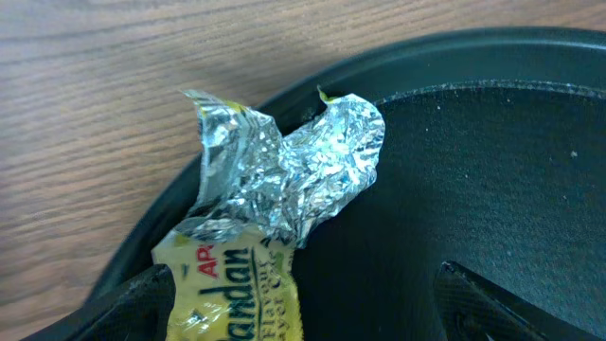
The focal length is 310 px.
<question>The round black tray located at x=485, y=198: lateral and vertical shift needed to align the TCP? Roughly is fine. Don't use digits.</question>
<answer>right eight centimetres, then up zero centimetres</answer>
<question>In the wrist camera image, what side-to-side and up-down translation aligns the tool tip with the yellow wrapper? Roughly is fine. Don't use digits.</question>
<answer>left two centimetres, then down one centimetre</answer>
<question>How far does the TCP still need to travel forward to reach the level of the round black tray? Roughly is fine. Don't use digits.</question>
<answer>four centimetres</answer>
